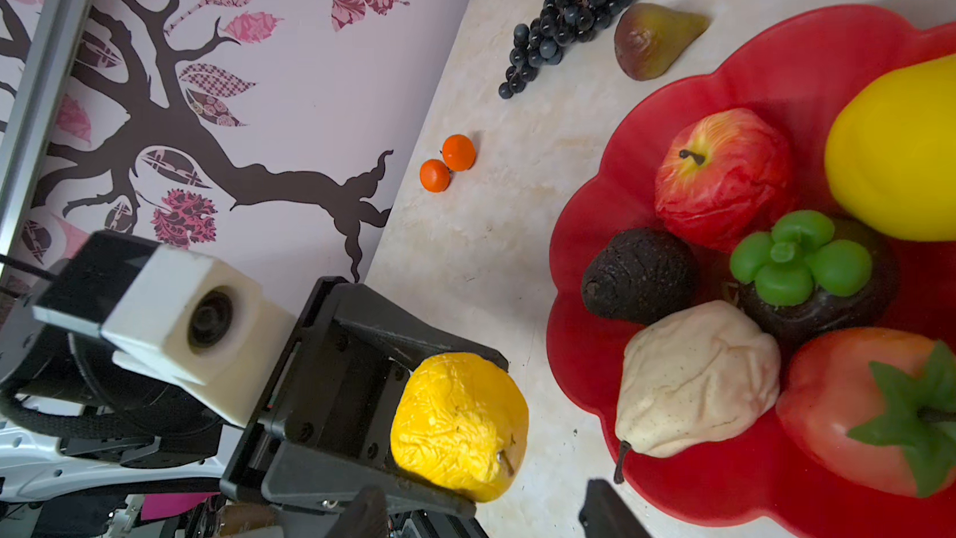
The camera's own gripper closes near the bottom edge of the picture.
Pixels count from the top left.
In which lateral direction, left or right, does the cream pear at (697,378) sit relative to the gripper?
right
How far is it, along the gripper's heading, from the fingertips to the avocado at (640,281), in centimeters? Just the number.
13.8
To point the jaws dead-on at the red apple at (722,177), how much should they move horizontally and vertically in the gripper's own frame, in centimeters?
right: 12.1; up: 4.6
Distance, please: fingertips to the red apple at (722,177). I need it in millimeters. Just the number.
191
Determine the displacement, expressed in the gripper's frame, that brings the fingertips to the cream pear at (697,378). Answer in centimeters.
right: 10.2; down: 3.2; forward: 8.6
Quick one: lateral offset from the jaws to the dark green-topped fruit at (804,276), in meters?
right: 0.141
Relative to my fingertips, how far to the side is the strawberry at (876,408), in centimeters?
right: 14.0
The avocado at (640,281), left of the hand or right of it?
right
